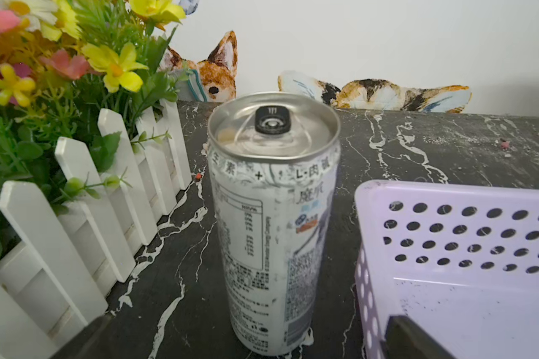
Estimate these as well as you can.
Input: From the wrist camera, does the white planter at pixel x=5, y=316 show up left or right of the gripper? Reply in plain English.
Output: Left!
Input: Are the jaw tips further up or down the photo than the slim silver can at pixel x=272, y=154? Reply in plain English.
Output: The jaw tips are further down in the photo.
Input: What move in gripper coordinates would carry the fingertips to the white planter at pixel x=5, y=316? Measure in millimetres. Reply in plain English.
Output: It's 121mm left, 33mm down and 30mm forward.
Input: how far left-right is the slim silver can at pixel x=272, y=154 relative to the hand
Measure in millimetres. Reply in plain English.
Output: Approximately 7mm right.
